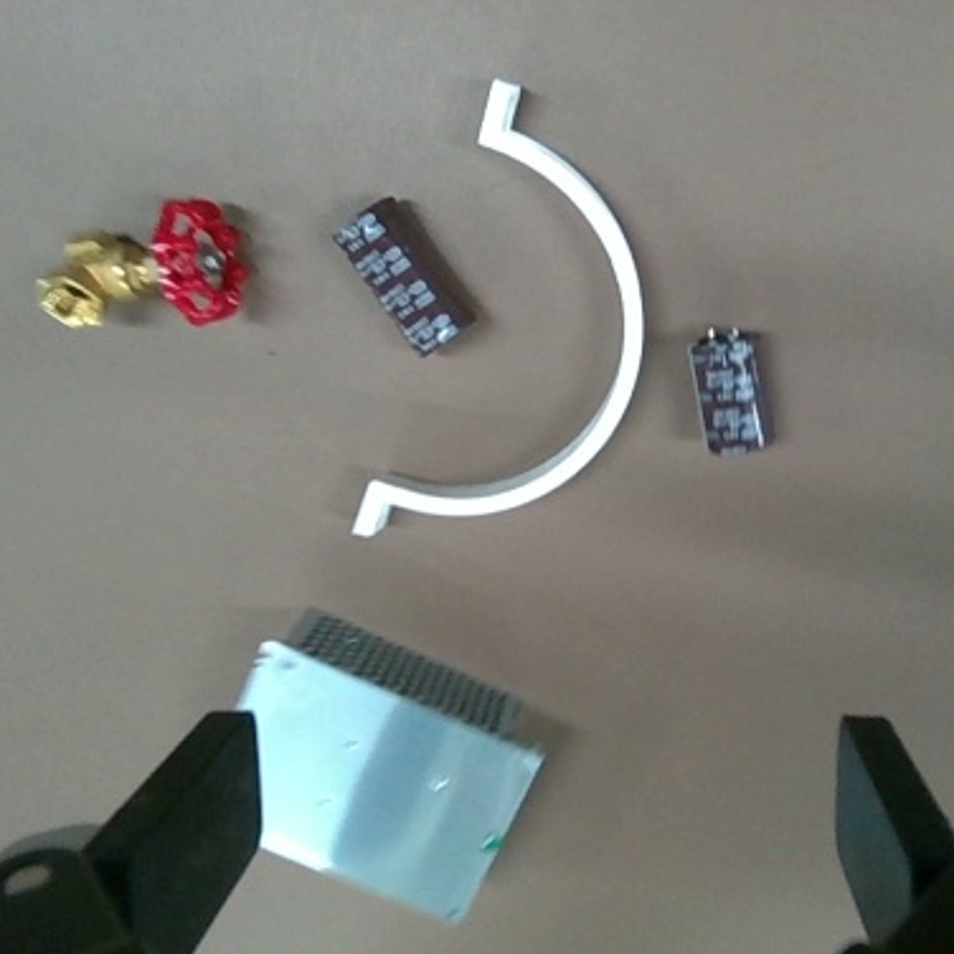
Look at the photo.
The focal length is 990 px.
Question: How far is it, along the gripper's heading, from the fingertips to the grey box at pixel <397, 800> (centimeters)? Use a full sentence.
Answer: Projected onto the approach axis, the distance from the fingertips to the grey box at pixel <397, 800> comes to 25.9 centimeters.

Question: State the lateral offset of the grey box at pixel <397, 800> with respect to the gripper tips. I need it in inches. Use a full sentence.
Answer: To line the gripper up with the grey box at pixel <397, 800>, it needs to move 3.3 inches left.

